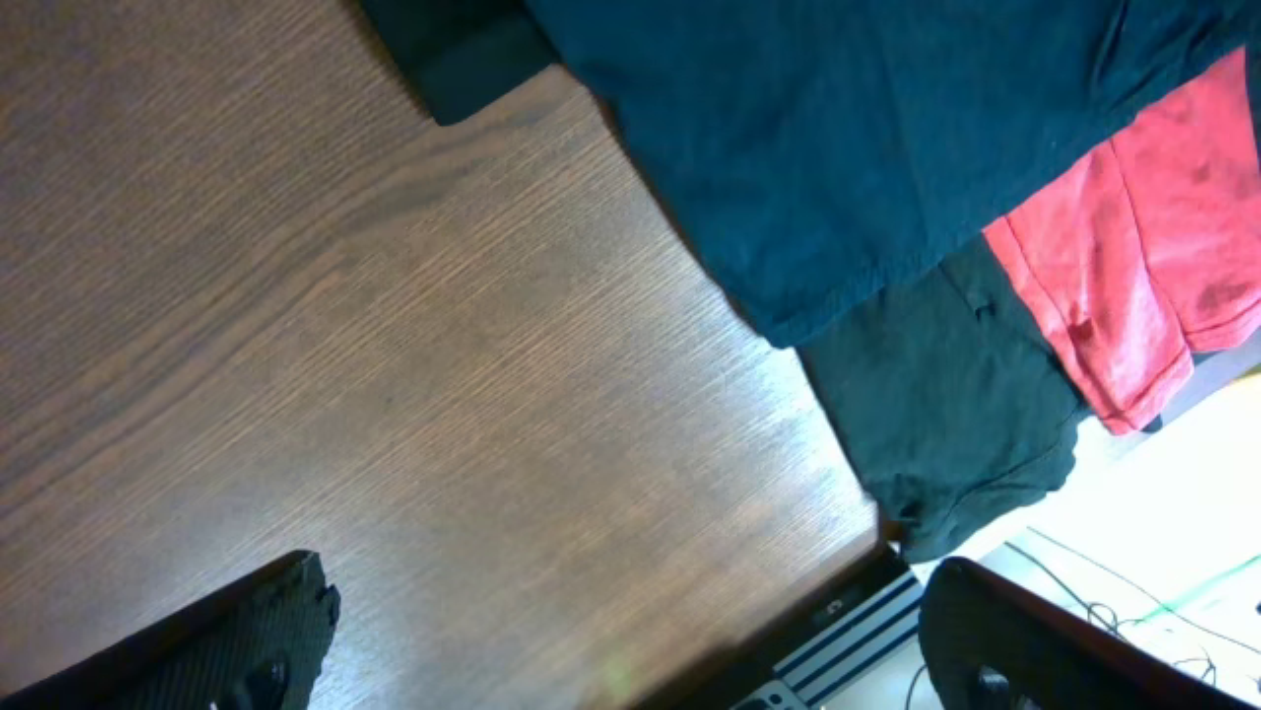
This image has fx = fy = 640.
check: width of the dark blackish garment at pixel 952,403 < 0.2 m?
yes
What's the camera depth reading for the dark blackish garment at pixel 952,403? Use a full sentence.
The distance between the lens and the dark blackish garment at pixel 952,403 is 0.340 m.
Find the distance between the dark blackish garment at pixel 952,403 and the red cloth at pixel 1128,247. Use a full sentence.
In the real scene, the dark blackish garment at pixel 952,403 and the red cloth at pixel 1128,247 are separated by 0.112 m, point to point.
